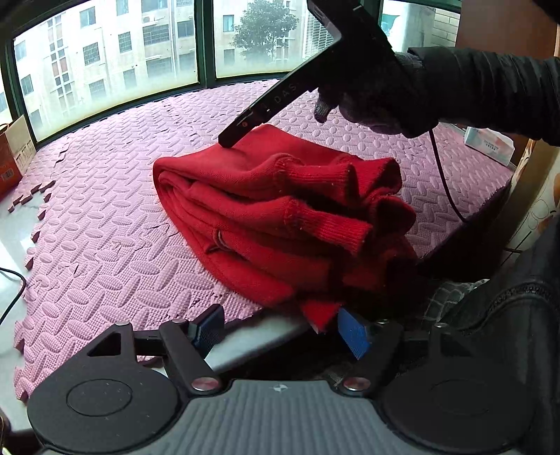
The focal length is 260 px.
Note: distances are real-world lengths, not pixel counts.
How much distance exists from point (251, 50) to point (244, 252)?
0.834 m

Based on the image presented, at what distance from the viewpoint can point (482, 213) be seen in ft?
0.957

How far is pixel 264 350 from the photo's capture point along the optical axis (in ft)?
0.585

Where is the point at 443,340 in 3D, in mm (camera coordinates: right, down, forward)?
(58, 34, 76)

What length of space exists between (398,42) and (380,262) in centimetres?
129.0

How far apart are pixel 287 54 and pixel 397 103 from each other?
78.2 cm

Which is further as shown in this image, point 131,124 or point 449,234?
point 131,124

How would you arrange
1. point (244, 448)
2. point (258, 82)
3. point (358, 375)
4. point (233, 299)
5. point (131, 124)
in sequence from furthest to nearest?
point (258, 82), point (131, 124), point (233, 299), point (358, 375), point (244, 448)

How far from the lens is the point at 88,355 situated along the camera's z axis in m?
0.064

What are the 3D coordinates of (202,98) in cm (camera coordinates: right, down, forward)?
(-20.8, -38.8, 57.8)

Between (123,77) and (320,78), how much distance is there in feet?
2.335

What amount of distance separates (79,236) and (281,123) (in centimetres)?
38.1

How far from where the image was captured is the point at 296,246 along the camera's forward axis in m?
0.158

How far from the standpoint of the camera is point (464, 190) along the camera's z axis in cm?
32.0

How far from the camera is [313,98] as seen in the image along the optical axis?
1.911 ft

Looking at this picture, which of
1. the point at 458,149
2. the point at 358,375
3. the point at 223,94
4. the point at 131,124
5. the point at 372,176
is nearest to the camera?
the point at 358,375

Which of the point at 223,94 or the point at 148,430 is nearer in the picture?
the point at 148,430

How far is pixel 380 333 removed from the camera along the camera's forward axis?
0.090 m

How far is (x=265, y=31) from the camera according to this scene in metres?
0.647

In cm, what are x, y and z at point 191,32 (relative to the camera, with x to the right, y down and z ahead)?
(-27.0, -64.2, 54.3)

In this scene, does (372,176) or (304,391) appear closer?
(304,391)

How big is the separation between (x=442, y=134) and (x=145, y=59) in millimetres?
829

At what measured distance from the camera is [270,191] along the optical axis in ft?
0.506
